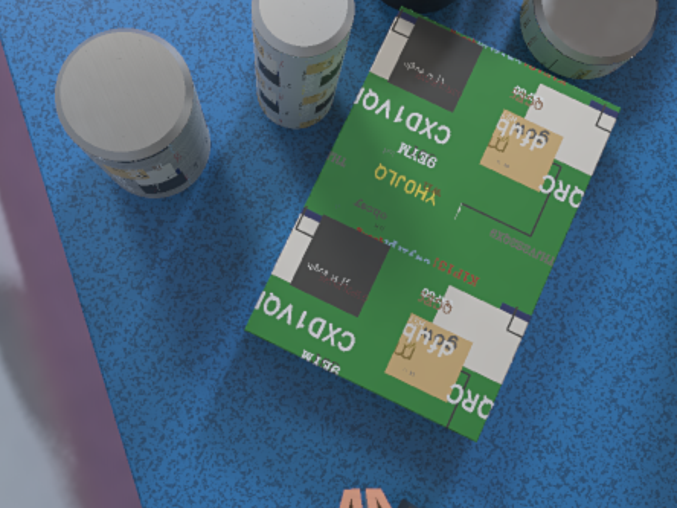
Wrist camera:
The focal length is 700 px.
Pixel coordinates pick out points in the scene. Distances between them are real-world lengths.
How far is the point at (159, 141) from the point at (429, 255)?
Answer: 180 mm
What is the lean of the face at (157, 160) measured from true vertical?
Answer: 1 degree
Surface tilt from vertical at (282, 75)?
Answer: 0 degrees
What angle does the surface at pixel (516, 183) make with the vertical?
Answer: 90 degrees
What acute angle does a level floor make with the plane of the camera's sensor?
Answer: 8 degrees
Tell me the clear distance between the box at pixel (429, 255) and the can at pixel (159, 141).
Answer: 73 mm
